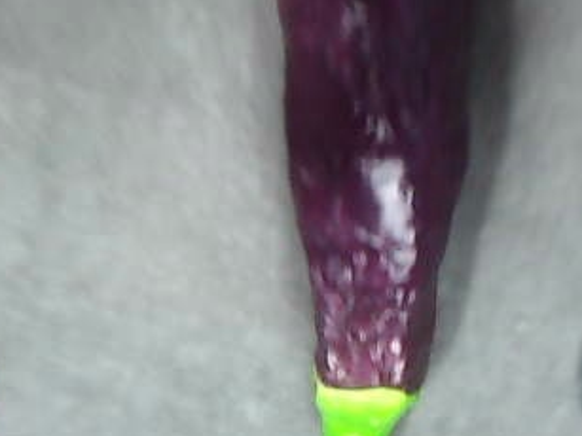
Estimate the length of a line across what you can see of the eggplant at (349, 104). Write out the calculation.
Physical size ≈ 3.6 cm
Edges: (285, 109), (467, 96)
Size in pixels = √((467 − 285)² + (109 − 96)²) = 182 px
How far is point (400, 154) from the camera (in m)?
0.160
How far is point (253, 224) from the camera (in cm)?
20.3
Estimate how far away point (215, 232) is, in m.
0.205
